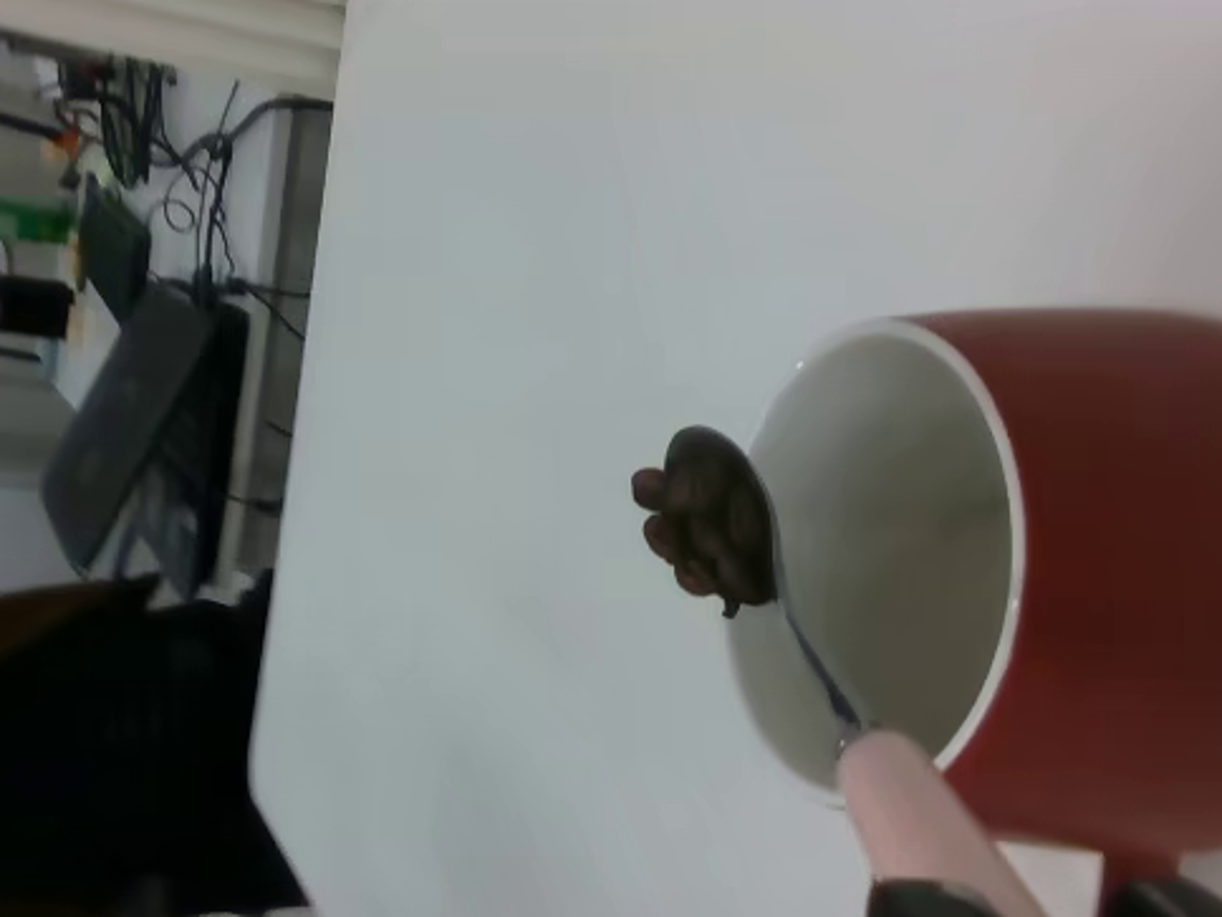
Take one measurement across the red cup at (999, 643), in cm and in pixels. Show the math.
Real span ≈ 8.1 cm
Edges: (999, 311), (999, 832)
Span in the image = 832 − 311 = 521 px
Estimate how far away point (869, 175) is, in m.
0.394
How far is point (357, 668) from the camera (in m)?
0.753
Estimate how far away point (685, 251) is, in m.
0.478
